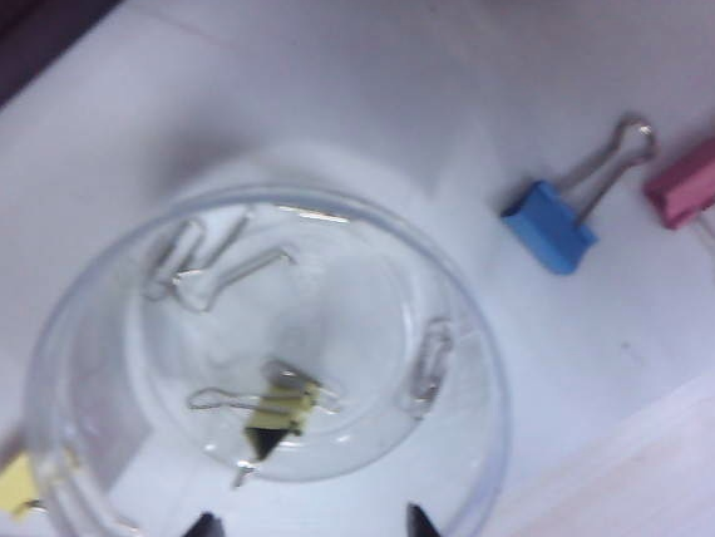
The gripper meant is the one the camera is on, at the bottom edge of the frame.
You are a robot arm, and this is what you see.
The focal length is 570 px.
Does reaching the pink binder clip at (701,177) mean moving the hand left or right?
Right for the pink binder clip at (701,177).
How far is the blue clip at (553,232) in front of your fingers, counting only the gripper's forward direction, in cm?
Approximately 9.1 cm.
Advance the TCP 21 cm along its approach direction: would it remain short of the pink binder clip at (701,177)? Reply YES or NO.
NO
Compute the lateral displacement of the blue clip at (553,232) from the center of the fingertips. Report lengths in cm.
Something like 6.2 cm right.
